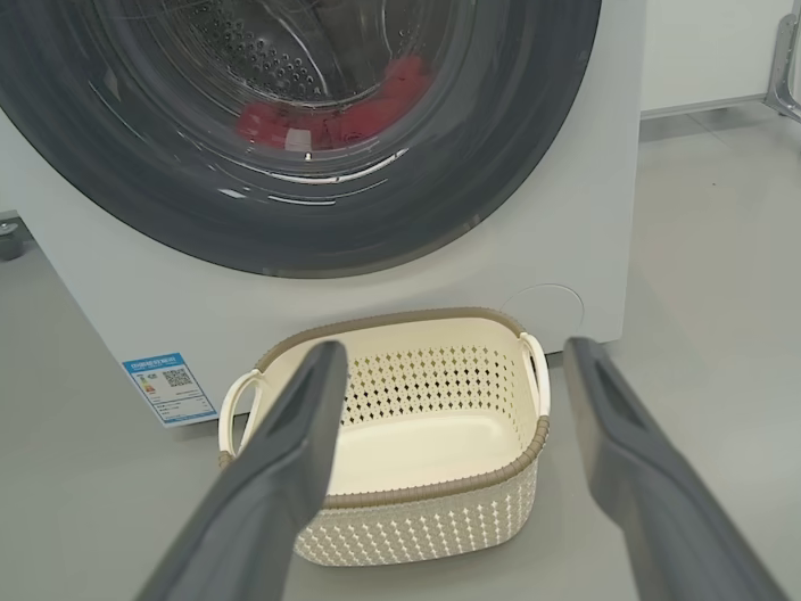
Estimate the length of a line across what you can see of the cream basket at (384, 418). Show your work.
Real span ≈ 24.0 cm
Edges: (374, 318), (399, 563)
Span in pixels = √((399 − 374)² + (563 − 318)²) = 246 px
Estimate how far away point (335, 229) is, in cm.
49.9
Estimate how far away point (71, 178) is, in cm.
44.4
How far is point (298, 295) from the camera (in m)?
0.574
